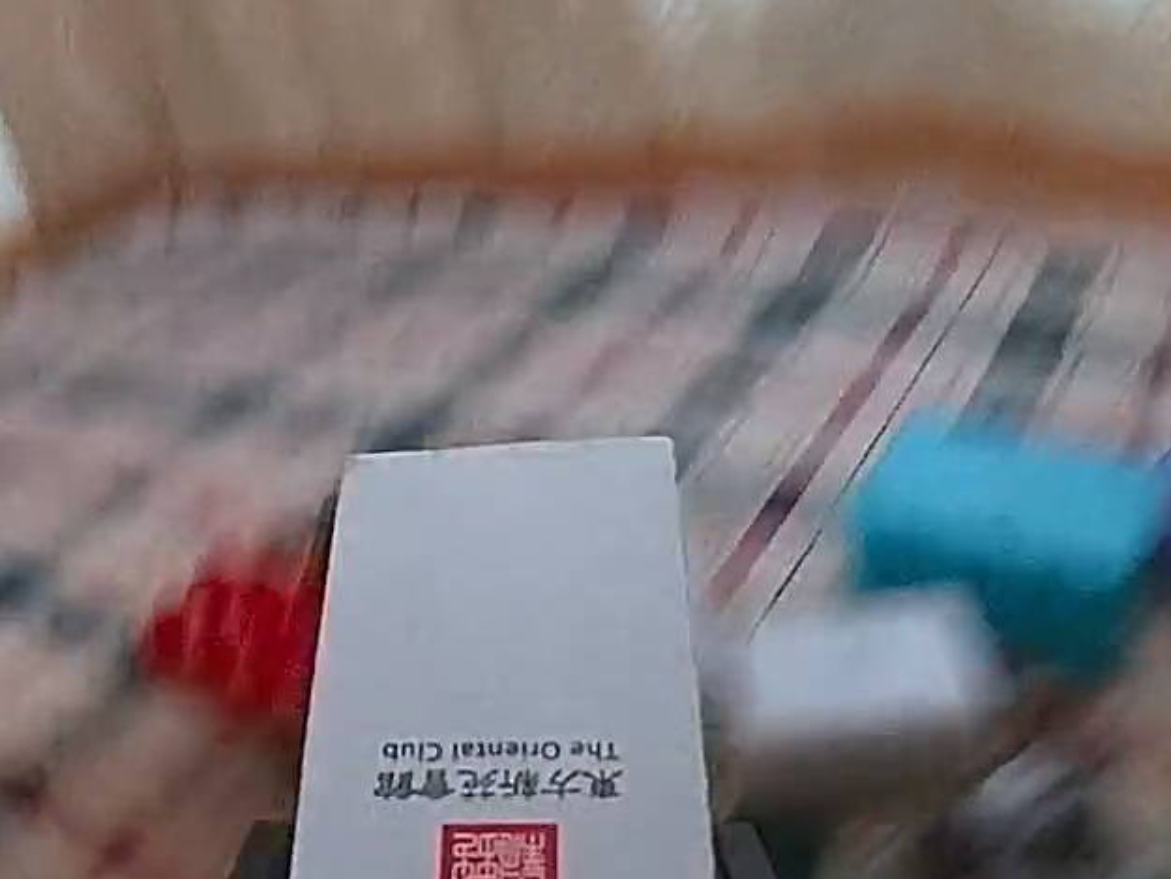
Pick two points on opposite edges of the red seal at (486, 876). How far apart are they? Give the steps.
True size: about 1.1 cm
Opposite edges: (437, 876), (559, 876)
Size in pixels = 559 - 437 = 122 px
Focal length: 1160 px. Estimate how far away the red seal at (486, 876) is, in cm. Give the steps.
Depth = focal length * true size / size in pixels = 1160 * 1.1 / 122 = 10.5 cm
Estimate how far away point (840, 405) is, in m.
0.318
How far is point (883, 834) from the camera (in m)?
0.198
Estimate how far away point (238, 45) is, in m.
0.539
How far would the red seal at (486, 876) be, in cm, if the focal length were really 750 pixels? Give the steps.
Depth = focal length * true size / size in pixels = 750 * 1.1 / 122 = 6.8 cm
